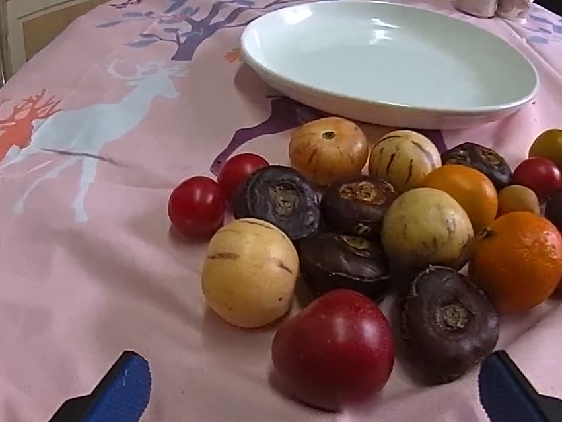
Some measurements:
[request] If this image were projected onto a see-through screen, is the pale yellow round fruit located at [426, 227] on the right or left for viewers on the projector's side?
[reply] Right
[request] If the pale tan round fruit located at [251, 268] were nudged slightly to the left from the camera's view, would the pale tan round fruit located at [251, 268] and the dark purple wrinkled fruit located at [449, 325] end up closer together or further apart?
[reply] Further apart
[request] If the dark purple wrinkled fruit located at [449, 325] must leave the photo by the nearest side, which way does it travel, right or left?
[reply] Right
